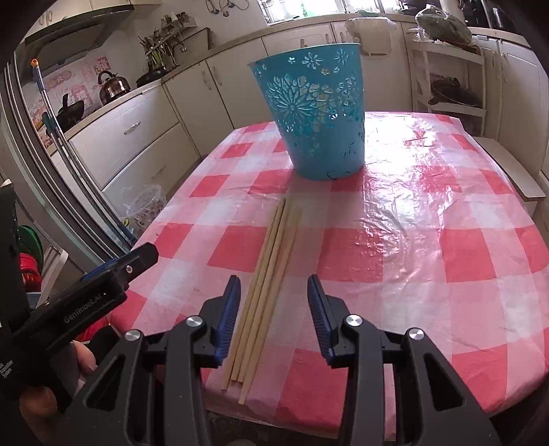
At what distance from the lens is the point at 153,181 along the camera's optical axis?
1112 millimetres

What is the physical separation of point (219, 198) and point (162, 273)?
0.13 metres

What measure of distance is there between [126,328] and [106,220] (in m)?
0.58

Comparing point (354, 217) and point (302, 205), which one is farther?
point (302, 205)

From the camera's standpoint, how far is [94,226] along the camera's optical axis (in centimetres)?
40.0

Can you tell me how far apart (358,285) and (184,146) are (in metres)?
1.52

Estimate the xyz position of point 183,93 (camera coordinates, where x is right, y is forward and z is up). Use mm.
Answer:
(-608, 1092, 905)

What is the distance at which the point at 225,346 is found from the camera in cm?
7.4

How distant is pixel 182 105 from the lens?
3.813ft

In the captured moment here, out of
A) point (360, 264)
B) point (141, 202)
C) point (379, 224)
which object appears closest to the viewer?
point (360, 264)

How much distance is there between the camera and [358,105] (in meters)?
0.19

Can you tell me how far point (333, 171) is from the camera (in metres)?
0.24

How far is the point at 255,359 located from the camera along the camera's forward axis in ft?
0.42

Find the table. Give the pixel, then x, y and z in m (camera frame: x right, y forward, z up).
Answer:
[429, 240], at (0.136, 0.149, -0.009)

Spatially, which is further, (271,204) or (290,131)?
(271,204)

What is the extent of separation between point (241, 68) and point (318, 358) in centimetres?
130.3

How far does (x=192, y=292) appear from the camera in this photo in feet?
0.61

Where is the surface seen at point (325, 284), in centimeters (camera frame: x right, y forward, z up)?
(3.9, 15.7, -4.2)
